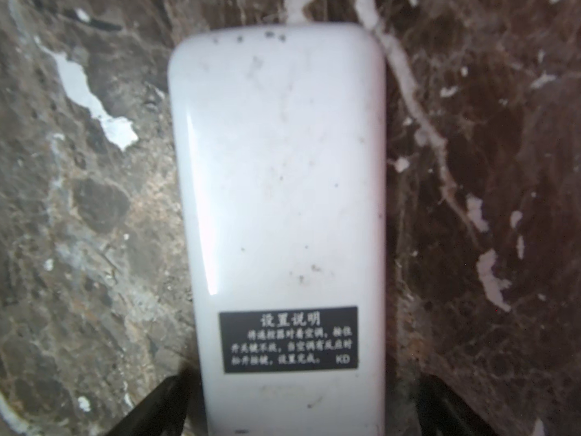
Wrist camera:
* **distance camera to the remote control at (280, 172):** 6.8 cm
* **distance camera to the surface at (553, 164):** 8.2 cm
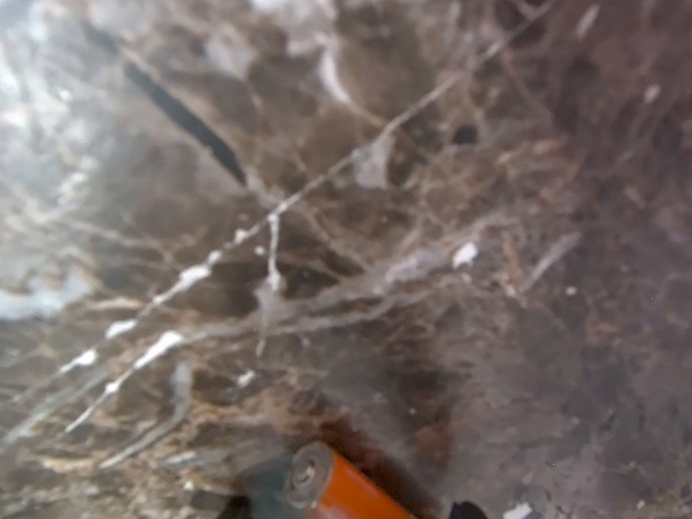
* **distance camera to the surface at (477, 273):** 7.4 cm
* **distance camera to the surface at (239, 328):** 7.3 cm
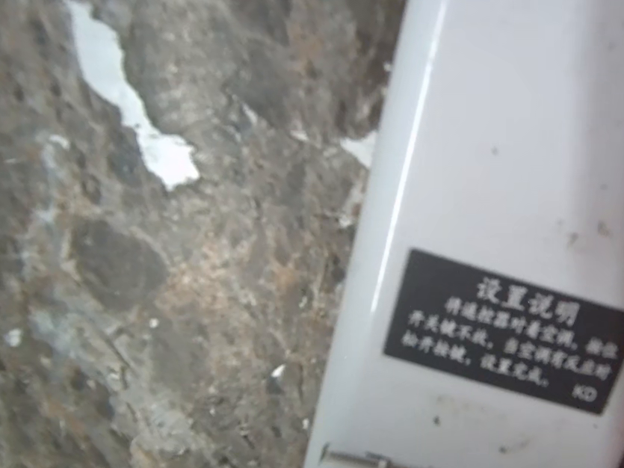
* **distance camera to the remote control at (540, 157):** 6.5 cm
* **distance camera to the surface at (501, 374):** 7.3 cm
